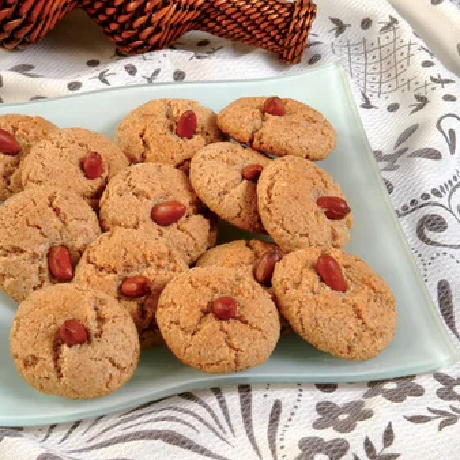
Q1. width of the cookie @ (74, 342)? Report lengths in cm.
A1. 6.5

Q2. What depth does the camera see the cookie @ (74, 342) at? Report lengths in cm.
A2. 65.0

